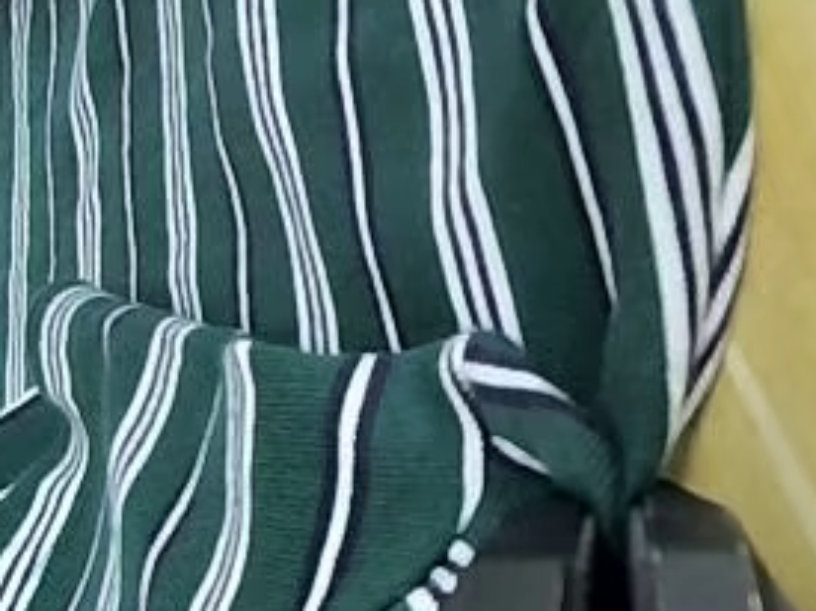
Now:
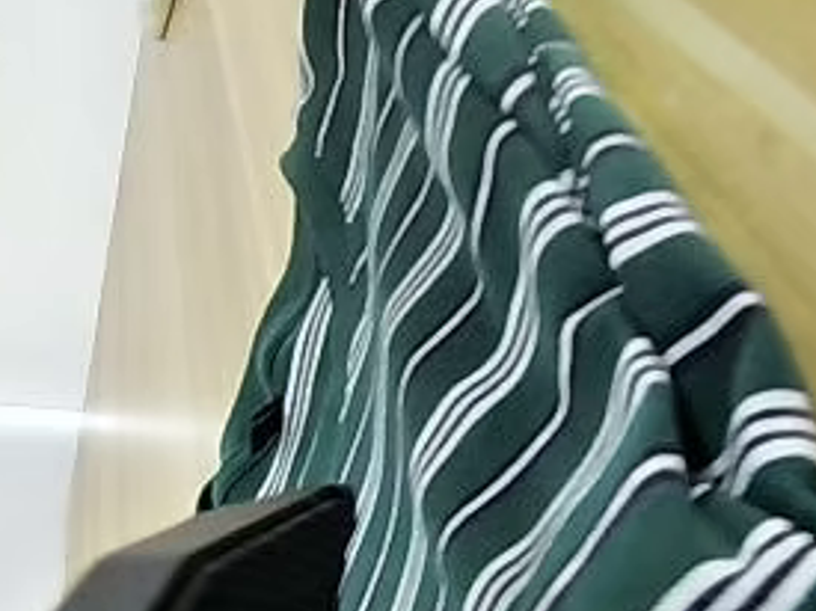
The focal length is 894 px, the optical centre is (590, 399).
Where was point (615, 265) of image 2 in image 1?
moved
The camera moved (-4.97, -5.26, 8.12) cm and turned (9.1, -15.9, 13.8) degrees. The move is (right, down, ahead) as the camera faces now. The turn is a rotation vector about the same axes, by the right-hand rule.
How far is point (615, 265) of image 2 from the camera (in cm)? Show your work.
In image 1: it moved, so can't triangulate
Estimated depth ≈ 13.8 cm
